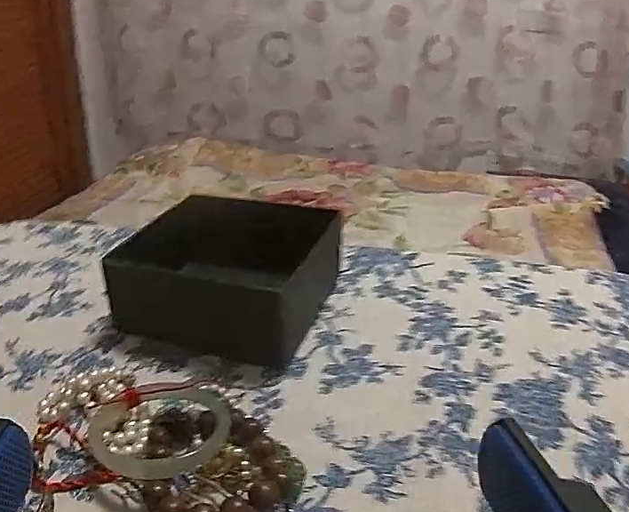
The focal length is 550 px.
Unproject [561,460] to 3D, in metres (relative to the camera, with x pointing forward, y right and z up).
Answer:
(0.259, 0.135, -0.107)

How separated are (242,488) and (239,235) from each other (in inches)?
9.73

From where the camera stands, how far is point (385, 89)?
2.122 m

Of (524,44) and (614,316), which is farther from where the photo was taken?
(524,44)

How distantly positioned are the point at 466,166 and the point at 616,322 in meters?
1.923

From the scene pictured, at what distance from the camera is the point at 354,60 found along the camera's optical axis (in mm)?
2089

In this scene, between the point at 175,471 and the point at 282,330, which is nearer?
the point at 175,471

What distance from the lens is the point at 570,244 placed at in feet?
3.692

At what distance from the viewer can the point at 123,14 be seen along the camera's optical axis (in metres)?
2.123

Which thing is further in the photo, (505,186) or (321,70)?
(321,70)

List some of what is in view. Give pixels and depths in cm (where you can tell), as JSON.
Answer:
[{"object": "open black box", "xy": [226, 274]}, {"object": "bedspread", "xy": [481, 387], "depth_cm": 31.5}, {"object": "pale jade bangle", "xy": [162, 429]}]

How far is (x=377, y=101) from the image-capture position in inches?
84.58

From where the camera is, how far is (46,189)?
4.377 ft

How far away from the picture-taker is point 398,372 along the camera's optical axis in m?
0.329

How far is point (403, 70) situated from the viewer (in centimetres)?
207.8

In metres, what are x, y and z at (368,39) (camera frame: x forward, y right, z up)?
(2.045, 0.226, 0.854)

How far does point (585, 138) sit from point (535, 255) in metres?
1.221

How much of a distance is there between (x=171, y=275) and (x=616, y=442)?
0.931 feet
